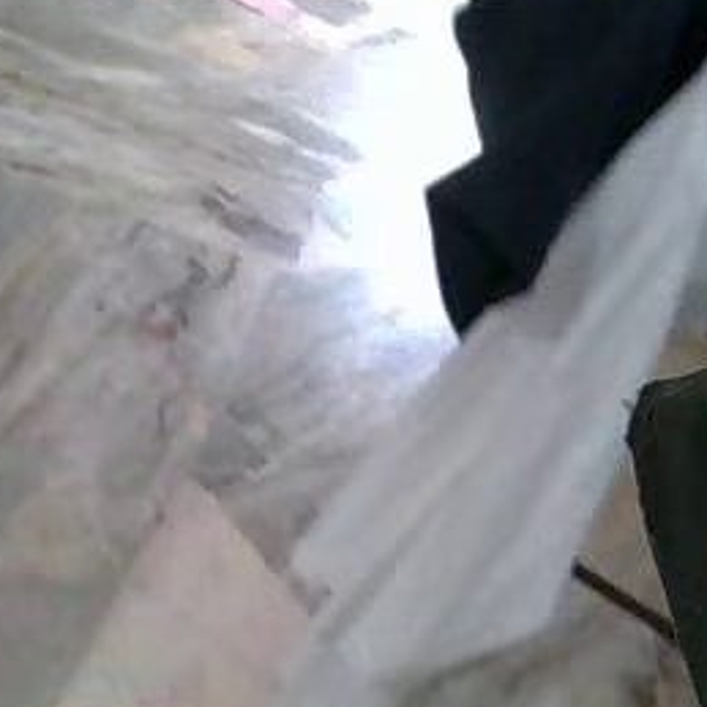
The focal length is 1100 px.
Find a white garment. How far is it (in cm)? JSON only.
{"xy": [443, 550], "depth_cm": 56.7}
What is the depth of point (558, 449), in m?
0.528
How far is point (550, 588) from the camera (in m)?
0.566
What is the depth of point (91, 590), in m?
1.056
